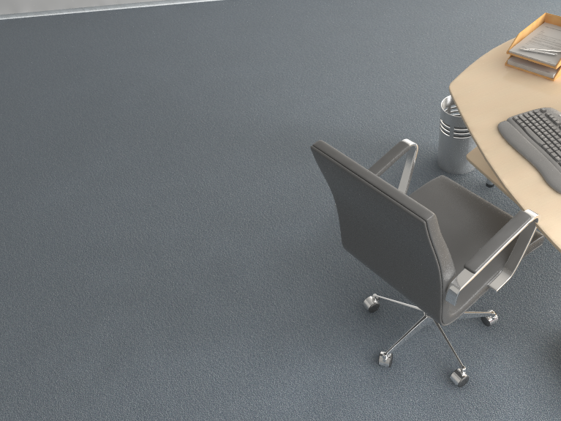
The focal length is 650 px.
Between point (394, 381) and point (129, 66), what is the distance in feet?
10.2

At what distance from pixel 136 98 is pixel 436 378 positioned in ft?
9.08

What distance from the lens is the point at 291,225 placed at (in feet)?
10.8

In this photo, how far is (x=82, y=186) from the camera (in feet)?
12.2

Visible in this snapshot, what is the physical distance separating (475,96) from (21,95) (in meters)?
3.24

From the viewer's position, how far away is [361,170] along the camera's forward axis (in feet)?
6.30

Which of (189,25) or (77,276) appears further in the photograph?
(189,25)

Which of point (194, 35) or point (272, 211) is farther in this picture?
point (194, 35)

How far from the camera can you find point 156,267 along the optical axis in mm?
3182

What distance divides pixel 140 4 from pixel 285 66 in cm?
169

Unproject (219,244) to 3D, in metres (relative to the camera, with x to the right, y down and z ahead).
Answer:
(-0.30, 0.17, 3.25)

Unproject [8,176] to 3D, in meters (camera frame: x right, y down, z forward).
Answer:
(-1.62, -0.21, 3.87)

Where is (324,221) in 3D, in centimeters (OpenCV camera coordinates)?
(22, 6, 328)

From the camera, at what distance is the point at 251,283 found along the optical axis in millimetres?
3035

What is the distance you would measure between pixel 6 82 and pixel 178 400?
10.2 ft

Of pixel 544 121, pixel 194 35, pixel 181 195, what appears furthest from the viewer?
pixel 194 35

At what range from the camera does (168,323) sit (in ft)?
9.59

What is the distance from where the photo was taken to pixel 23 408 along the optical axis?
8.81 feet

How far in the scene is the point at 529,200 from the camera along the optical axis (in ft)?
7.18

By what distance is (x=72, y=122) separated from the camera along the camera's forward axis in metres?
4.22

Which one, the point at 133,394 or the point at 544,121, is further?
the point at 133,394

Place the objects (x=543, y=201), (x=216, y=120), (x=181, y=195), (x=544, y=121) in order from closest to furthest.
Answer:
(x=543, y=201) → (x=544, y=121) → (x=181, y=195) → (x=216, y=120)

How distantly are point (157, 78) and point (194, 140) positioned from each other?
84 cm
